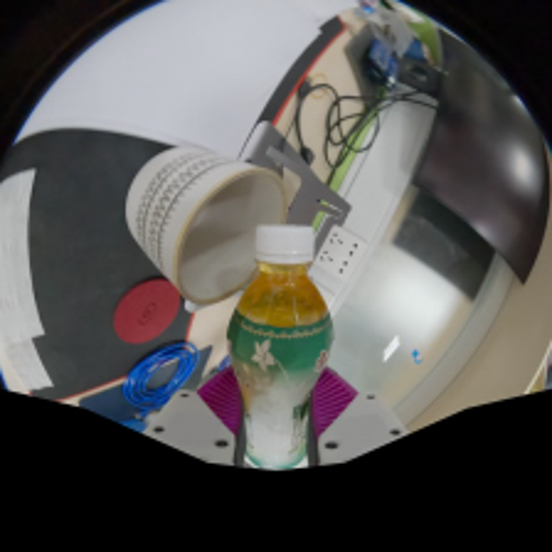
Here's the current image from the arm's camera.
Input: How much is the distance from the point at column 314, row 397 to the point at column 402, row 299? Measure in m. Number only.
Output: 0.351
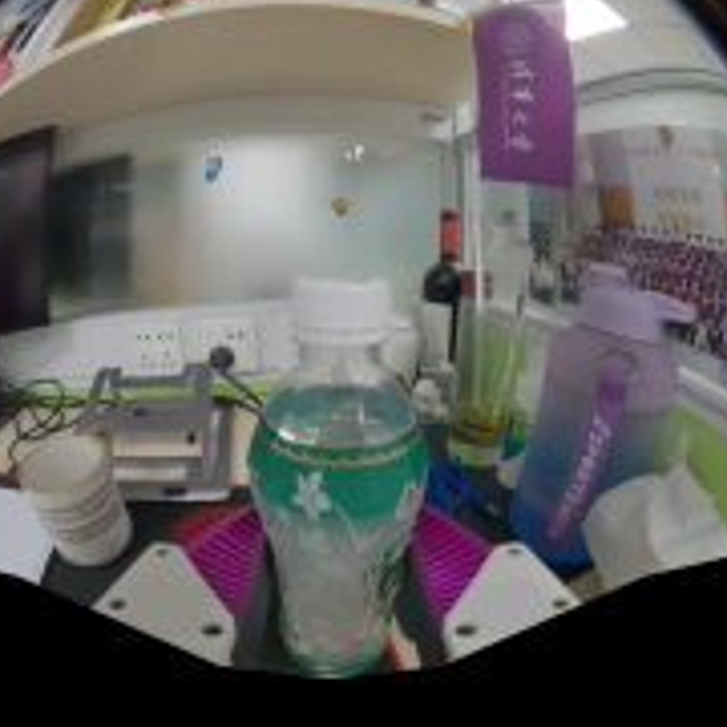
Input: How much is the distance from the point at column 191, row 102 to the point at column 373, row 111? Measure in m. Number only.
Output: 0.274
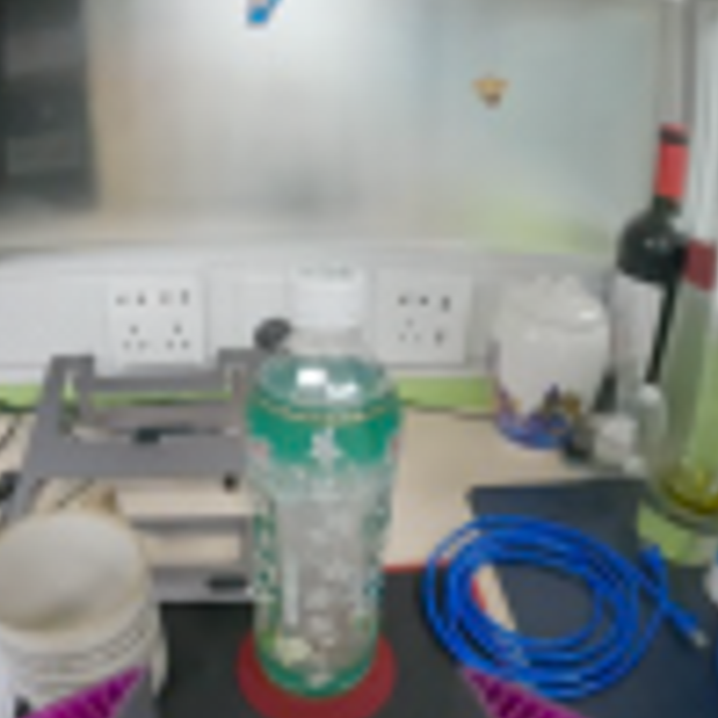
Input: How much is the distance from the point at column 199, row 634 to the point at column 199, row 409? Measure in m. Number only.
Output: 0.206
